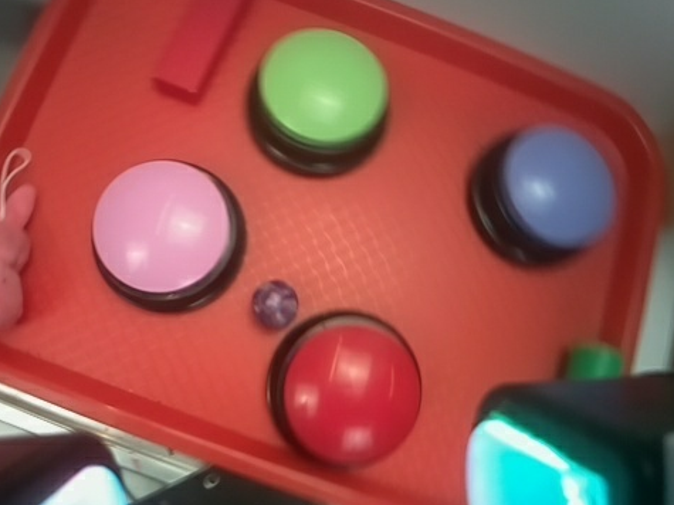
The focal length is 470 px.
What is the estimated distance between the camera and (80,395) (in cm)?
23.2

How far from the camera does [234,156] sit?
0.926ft

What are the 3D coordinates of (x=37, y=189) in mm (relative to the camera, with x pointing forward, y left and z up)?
(260, 175, 38)

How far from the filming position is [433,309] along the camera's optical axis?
0.28 meters

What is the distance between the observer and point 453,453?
0.27 meters

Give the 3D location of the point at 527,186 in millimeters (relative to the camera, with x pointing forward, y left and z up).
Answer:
(273, -107, 37)

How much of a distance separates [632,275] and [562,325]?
54mm

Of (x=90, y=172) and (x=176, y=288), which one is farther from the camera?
(x=90, y=172)

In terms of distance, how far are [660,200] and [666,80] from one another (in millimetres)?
75

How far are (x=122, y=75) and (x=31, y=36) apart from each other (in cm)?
5.8

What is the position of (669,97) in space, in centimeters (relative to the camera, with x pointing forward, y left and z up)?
(30.5, -21.4, 10.1)

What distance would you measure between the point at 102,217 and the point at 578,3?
0.29 m

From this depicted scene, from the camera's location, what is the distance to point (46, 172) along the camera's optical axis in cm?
26.3

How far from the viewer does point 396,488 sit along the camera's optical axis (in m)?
0.26

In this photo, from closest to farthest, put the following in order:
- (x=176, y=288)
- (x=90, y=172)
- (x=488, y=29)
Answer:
(x=176, y=288), (x=90, y=172), (x=488, y=29)

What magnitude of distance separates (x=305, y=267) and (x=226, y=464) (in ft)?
0.39

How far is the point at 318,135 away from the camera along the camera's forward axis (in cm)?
26.0

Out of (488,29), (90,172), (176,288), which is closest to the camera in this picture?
(176,288)

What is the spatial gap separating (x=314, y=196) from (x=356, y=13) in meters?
0.12

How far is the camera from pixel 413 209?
0.29 m

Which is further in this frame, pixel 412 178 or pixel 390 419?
pixel 412 178

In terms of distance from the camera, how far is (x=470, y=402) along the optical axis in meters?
0.27
